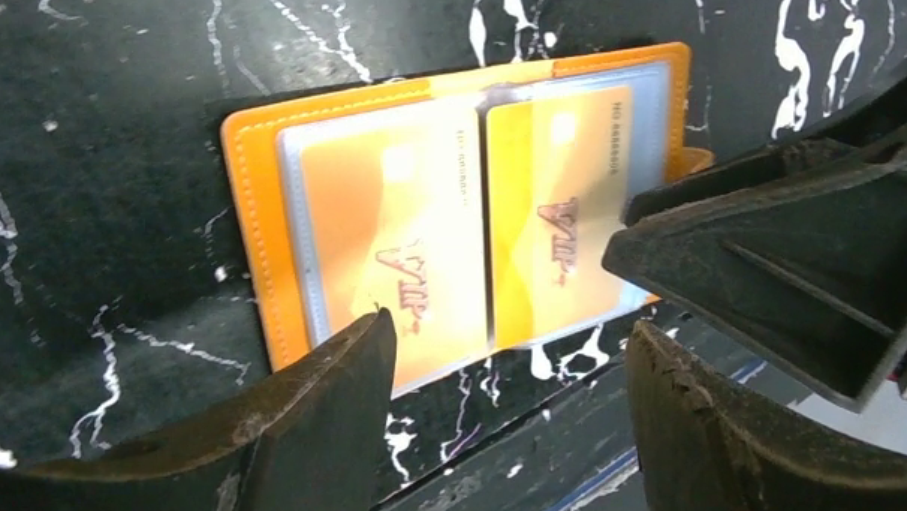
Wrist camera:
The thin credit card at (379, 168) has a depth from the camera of 0.18 m.
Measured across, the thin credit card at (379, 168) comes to 0.06 m.
